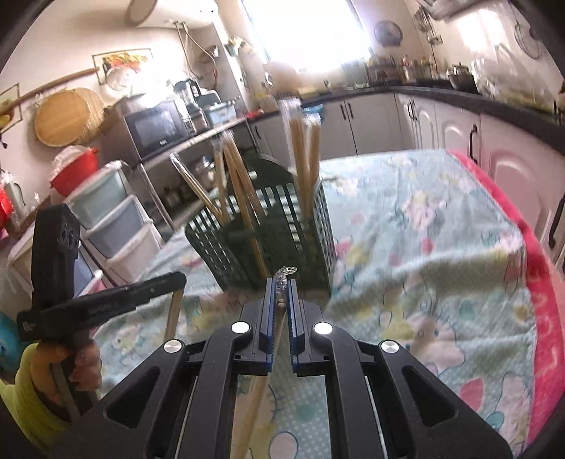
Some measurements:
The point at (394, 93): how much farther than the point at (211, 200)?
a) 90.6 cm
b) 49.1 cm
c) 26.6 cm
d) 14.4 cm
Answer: a
